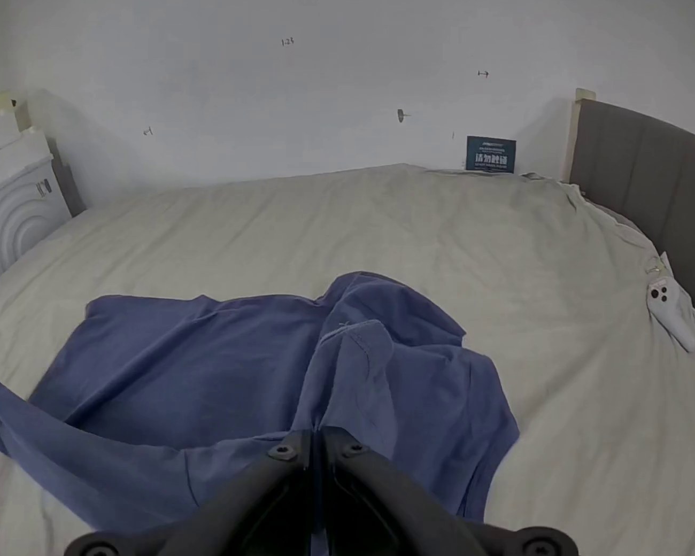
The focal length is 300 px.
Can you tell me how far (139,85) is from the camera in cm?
84.5

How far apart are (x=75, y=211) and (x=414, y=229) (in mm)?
1653

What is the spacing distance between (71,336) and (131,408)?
222 millimetres

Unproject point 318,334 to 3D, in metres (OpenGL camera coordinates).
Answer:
(-0.034, -0.067, -0.350)

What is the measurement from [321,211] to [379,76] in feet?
1.74

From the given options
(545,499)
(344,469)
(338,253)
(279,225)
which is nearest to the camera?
(344,469)

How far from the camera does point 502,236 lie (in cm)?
52.1

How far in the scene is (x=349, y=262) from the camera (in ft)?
1.59

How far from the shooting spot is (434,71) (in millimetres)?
788

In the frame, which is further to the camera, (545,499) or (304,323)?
(304,323)

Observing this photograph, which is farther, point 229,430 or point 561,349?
point 561,349

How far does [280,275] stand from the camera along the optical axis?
0.47 m

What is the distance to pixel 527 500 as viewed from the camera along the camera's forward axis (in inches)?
7.33

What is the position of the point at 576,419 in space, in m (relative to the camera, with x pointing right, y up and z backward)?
(0.242, -0.139, -0.235)

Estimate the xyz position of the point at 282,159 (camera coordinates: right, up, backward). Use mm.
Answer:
(-222, 422, -1005)

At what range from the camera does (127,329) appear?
37.5cm

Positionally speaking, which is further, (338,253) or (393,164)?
(393,164)

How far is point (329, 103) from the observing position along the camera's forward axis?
2.904ft

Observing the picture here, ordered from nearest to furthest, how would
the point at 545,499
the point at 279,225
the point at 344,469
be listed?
the point at 344,469 → the point at 545,499 → the point at 279,225

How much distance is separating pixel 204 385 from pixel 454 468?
0.893 ft

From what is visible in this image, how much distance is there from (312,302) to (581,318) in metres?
0.38

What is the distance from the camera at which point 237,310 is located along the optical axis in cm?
39.7

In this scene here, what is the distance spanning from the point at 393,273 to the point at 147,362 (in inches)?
14.37
